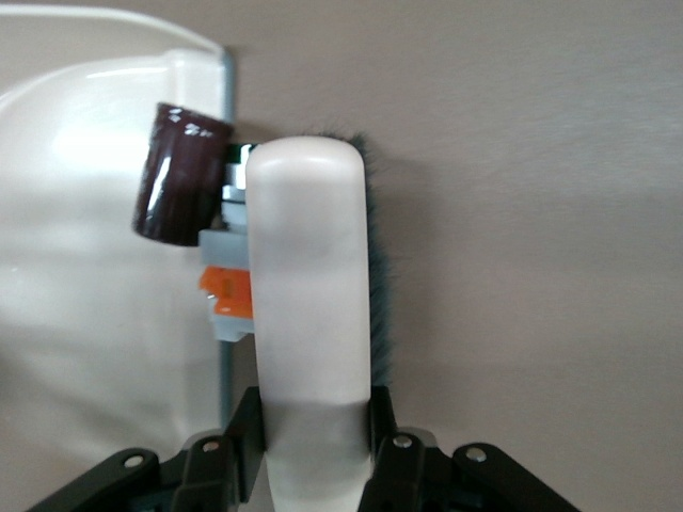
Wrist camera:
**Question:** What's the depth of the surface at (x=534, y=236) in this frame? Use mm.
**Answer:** 165mm.

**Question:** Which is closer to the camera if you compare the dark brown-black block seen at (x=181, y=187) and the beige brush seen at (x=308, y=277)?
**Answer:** The beige brush.

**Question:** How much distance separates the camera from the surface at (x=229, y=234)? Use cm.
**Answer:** 15.8cm.

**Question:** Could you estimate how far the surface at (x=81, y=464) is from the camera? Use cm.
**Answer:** 21.9cm.

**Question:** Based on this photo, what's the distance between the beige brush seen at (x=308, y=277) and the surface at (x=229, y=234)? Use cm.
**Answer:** 4.4cm.

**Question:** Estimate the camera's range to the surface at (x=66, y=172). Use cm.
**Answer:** 18.8cm.

